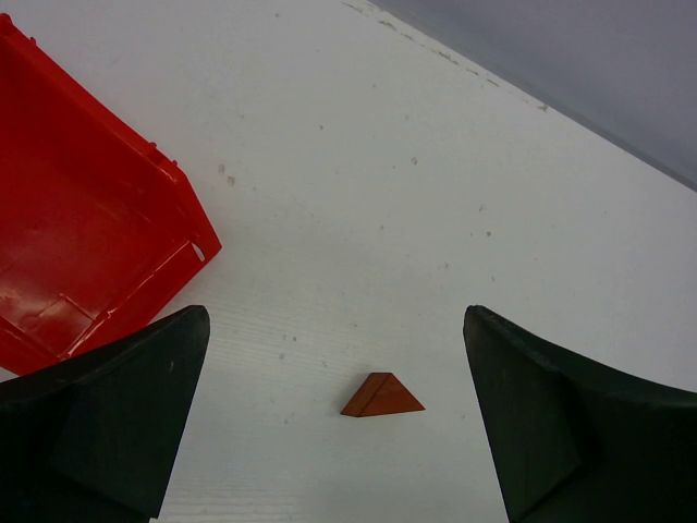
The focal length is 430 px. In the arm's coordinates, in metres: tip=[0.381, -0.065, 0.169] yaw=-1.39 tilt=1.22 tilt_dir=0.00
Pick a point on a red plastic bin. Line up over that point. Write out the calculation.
Red plastic bin: pixel (107, 231)
Going straight down, the gripper lands at: (231, 372)
Error right in the picture ≈ -0.090 m
Error up in the picture ≈ 0.085 m
Picture right, in the arm's axes = (cos(yaw), sin(yaw)) = (cos(-1.39), sin(-1.39)) = (0.180, -0.984)
Picture up, in the arm's axes = (-sin(yaw), cos(yaw)) = (0.984, 0.180)
Move = error right × picture right + error up × picture up = -0.090 × (0.180, -0.984) + 0.085 × (0.984, 0.180) = (0.067, 0.104) m
Target = tip + move = (0.381, -0.065) + (0.067, 0.104) = (0.448, 0.039) m
Length of the move = √(0.067² + 0.104²) = 0.124 m
Already lined up (within 0.02 m)? 0.124 ≥ 0.02, so no
